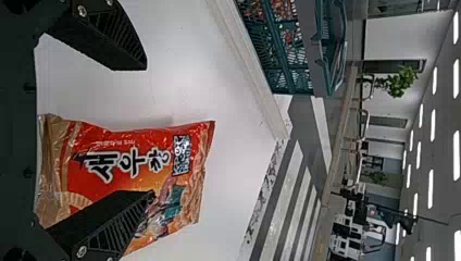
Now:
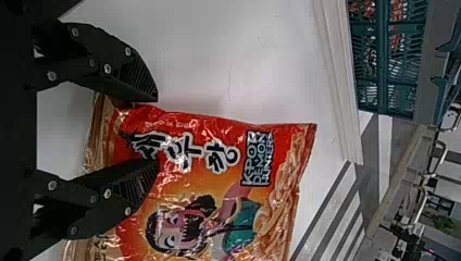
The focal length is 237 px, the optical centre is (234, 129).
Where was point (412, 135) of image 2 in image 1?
[341, 109]
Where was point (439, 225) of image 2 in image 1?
[376, 180]
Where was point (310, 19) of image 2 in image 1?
[213, 26]
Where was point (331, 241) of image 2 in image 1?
[293, 217]
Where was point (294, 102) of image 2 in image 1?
[215, 97]
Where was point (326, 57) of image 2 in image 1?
[236, 55]
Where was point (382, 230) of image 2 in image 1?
[333, 196]
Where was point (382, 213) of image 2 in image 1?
[331, 181]
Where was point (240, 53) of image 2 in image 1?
[156, 64]
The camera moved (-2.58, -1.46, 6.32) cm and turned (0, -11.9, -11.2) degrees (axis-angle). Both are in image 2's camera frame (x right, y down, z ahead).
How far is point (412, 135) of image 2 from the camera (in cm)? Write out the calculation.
Match in image 1: (341, 109)
Lens distortion: small
Without the rotation = (341, 109) rotated by (0, 11.9, 11.2) degrees = (409, 136)
Parallax in x = 409 - 412 = -3 px, too small to triangulate
Estimated depth ≈ 617.9 cm
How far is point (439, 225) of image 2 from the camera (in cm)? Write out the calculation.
Match in image 1: (376, 180)
Lens distortion: small
Without the rotation = (376, 180) rotated by (0, 11.9, 11.2) degrees = (437, 225)
Parallax in x = 437 - 439 = -2 px, too small to triangulate
Estimated depth ≈ 1132.0 cm
